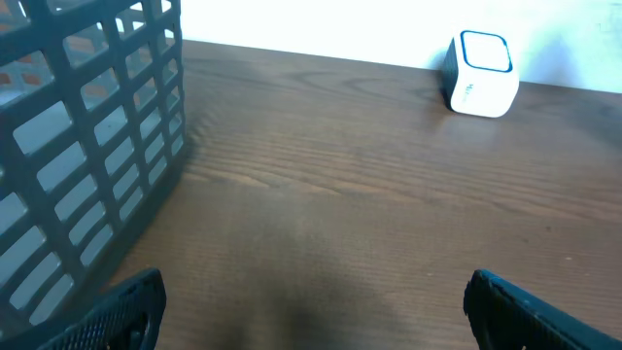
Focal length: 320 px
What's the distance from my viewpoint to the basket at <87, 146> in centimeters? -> 16.2 centimeters
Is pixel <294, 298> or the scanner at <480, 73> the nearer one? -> pixel <294, 298>
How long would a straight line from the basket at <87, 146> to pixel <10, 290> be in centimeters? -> 7.2 centimeters
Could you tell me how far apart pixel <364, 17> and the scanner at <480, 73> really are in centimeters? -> 21.3 centimeters
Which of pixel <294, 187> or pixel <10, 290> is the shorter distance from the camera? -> pixel <10, 290>
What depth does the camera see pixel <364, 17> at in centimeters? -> 52.9 centimeters
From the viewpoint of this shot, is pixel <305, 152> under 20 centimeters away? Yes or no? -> no
